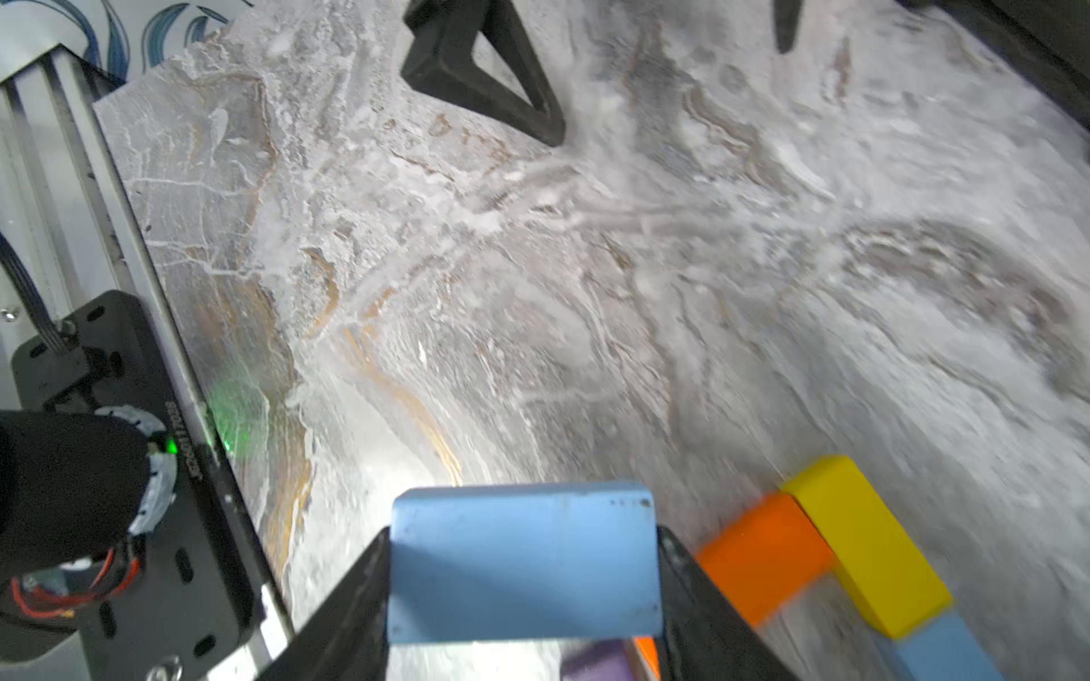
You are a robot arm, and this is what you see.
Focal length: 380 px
More than 80mm wide: is that true of the long yellow block @ <894, 587>?
a. No
b. Yes
a
Is it the light blue block @ <512, 561> or the long orange block @ <770, 554> that's farther from the camera?
a. the long orange block
b. the light blue block
a
